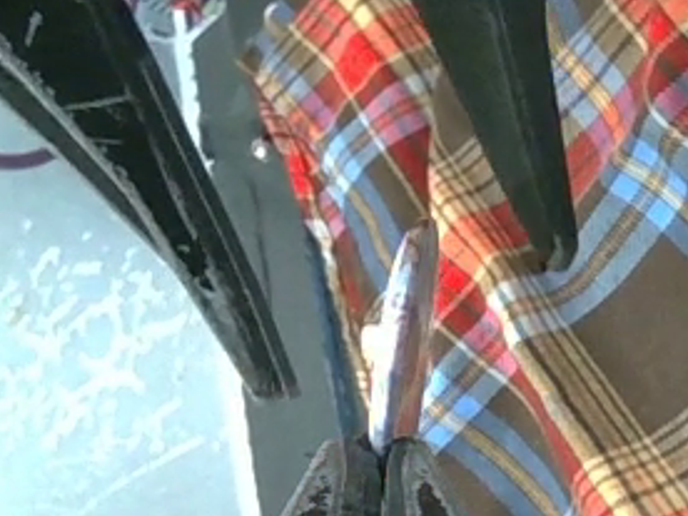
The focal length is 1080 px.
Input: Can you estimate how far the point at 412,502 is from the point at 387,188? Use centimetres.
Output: About 28.5 centimetres.
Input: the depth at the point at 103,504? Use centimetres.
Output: About 50.9 centimetres.
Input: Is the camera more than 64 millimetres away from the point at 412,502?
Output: Yep.
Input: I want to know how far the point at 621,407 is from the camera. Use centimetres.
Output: About 31.2 centimetres.
